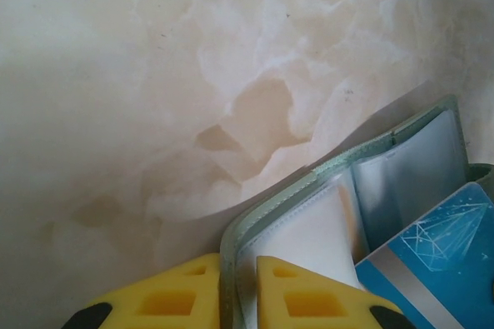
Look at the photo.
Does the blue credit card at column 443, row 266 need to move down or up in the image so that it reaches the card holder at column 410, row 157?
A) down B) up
B
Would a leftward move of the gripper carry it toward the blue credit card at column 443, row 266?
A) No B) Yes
A
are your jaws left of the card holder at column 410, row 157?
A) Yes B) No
A
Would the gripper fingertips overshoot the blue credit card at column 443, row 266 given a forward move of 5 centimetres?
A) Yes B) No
A
